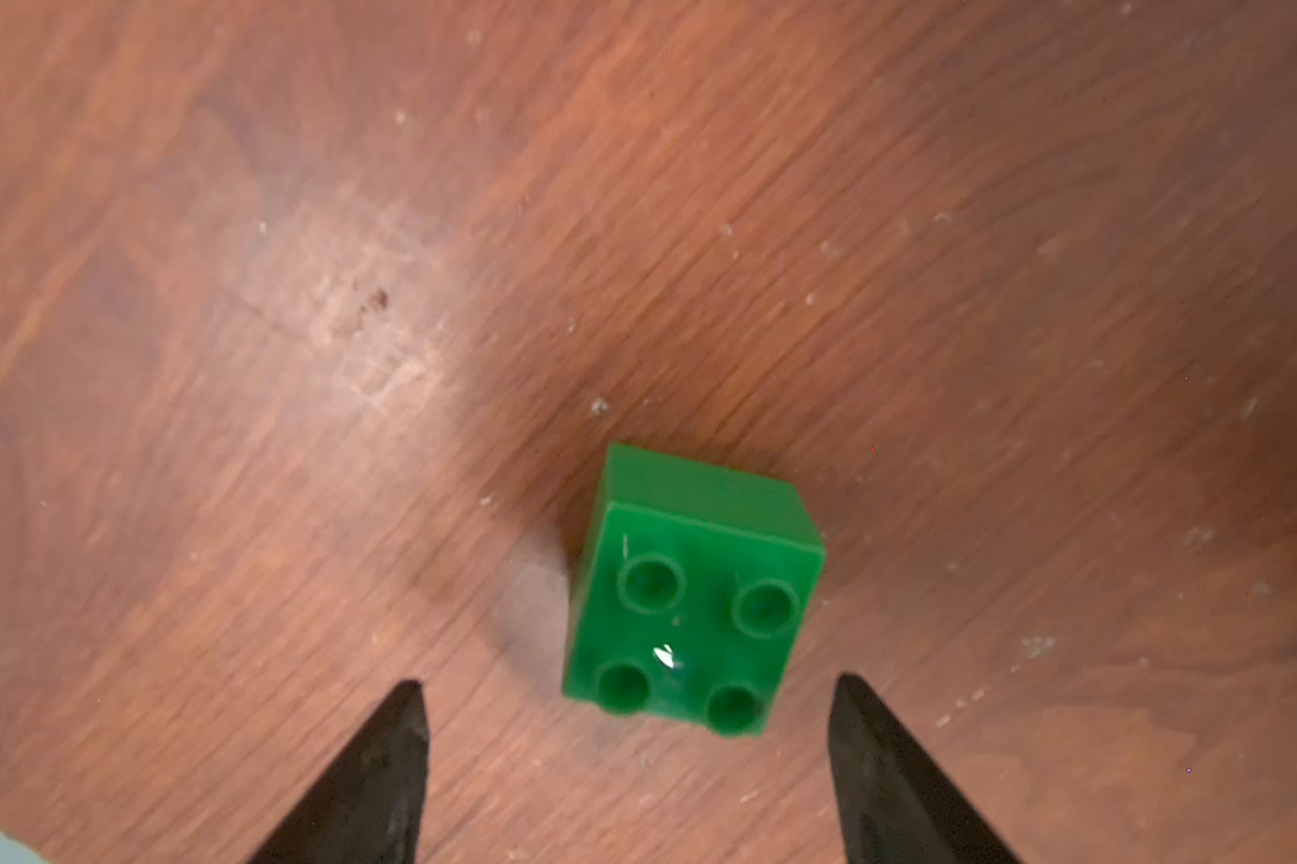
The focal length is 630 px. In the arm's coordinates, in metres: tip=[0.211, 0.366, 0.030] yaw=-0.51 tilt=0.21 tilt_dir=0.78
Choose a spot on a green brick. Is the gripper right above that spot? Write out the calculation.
Green brick: at (691, 594)
Where the gripper would land: (638, 716)
Offset right in the picture ~ 0.008 m
Offset up in the picture ~ 0.019 m
Picture right, in the arm's axes = (cos(yaw), sin(yaw)) = (cos(-0.51), sin(-0.51)) = (0.873, -0.488)
Picture up, in the arm's axes = (-sin(yaw), cos(yaw)) = (0.488, 0.873)
Move = offset right * picture right + offset up * picture up = 0.008 * (0.873, -0.488) + 0.019 * (0.488, 0.873) = (0.016, 0.013) m
New position = tip + move = (0.211, 0.366) + (0.016, 0.013) = (0.227, 0.379) m
Length of the move = sqrt(0.016**2 + 0.013**2) = 0.021 m
Lined up (within 0.02 m)? 0.021 >= 0.02, so no
